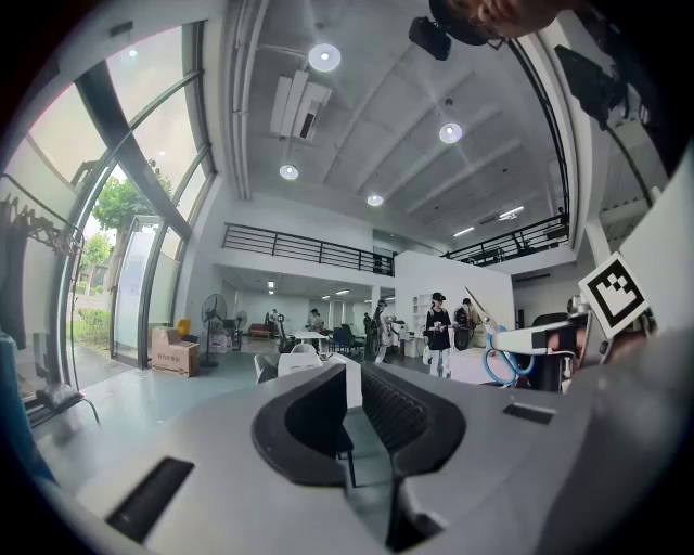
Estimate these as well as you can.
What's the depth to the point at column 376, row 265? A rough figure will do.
Approximately 6.2 metres.
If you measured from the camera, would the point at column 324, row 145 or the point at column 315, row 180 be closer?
The point at column 324, row 145.
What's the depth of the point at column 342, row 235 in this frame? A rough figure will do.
Approximately 5.7 metres.
